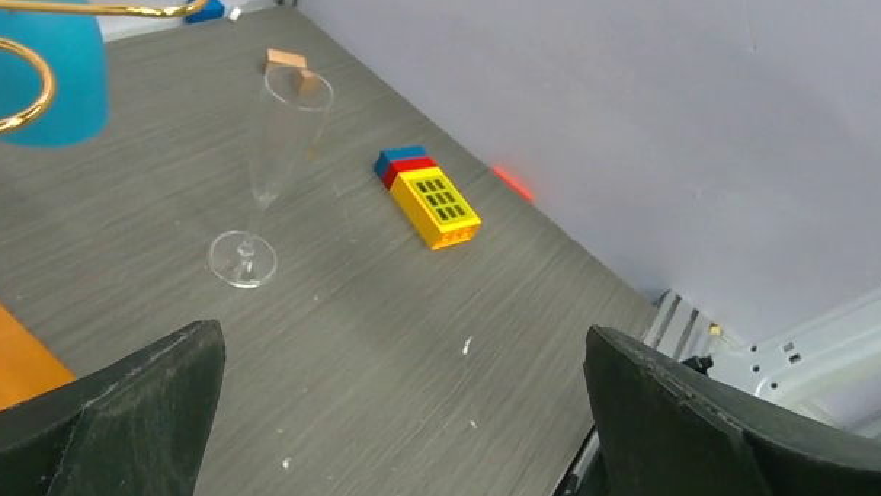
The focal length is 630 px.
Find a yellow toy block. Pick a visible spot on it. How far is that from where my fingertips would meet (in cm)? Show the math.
Where the fingertips would meet: pixel (399, 332), depth ≈ 14.9 cm
Yellow toy block: pixel (445, 220), depth ≈ 72.6 cm
Forward = object depth - fingertip depth = 72.6 - 14.9 = 57.7 cm
Right of the fingertips ≈ 4.1 cm
Down from the fingertips ≈ -5.7 cm
Straight-line distance = √(forward² + right² + down²) = √(57.7² + 4.1² + (-5.7)²) = 58.1 cm
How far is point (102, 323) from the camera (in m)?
0.516
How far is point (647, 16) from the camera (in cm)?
72.3
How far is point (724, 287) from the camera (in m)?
0.813
